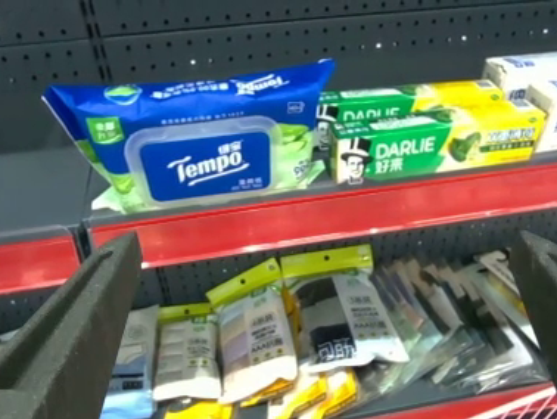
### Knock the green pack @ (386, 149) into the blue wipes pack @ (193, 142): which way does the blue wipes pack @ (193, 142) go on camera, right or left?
Left.

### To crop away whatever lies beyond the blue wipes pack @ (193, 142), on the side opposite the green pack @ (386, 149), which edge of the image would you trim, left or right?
Left.

